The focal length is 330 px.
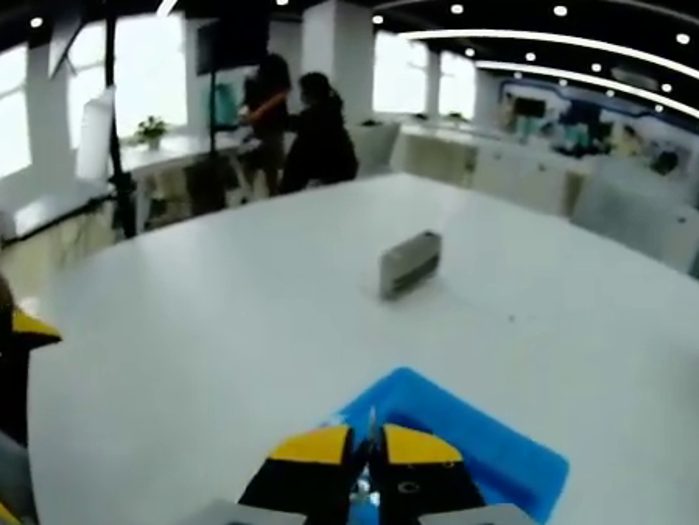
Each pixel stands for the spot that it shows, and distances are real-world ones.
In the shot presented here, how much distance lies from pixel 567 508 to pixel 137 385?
435mm

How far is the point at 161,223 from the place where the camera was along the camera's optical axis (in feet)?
6.039

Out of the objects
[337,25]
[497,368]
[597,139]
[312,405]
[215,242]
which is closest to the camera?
[312,405]

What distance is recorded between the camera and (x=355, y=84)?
3.558 metres

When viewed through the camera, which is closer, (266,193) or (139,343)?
(139,343)

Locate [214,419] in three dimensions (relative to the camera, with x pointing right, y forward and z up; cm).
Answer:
(-12.9, 26.7, -14.7)

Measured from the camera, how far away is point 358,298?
45.6 cm

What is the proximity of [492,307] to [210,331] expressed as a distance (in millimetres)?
381

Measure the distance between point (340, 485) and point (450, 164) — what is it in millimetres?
3499

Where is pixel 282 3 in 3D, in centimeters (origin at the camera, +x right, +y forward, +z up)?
(-86.8, 311.1, 321.1)

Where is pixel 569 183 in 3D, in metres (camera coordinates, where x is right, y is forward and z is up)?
(1.635, 2.022, 0.602)

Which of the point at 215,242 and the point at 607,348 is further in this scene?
the point at 215,242

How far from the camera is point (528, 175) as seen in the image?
7.057 ft

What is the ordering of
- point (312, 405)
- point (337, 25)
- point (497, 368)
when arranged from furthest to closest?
point (337, 25)
point (497, 368)
point (312, 405)

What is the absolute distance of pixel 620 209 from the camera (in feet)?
3.375

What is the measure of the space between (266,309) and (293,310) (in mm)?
37

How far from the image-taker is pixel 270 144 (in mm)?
2258

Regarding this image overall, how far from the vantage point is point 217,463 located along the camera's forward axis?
0.742 ft

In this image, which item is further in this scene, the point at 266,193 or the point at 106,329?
the point at 266,193

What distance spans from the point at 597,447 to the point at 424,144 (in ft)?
11.286

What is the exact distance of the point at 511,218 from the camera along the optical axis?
77.4cm

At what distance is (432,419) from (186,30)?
442.0 cm

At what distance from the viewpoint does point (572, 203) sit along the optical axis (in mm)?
2153
